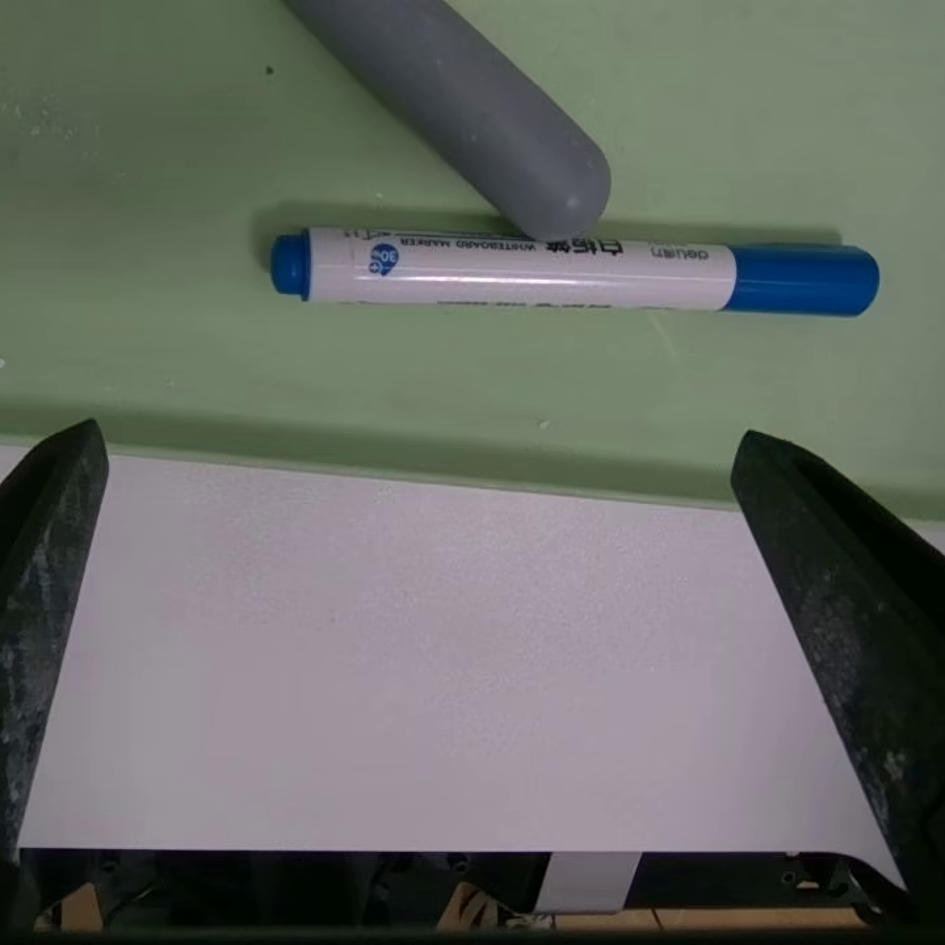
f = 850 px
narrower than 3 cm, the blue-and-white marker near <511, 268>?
yes

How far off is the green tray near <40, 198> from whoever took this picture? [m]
Around 0.182 m.

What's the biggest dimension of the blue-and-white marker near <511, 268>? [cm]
14.6 cm, roughly.

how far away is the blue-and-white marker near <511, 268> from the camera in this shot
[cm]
Maybe 18.8 cm.

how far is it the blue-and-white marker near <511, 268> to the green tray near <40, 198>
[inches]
Around 4.1 in.

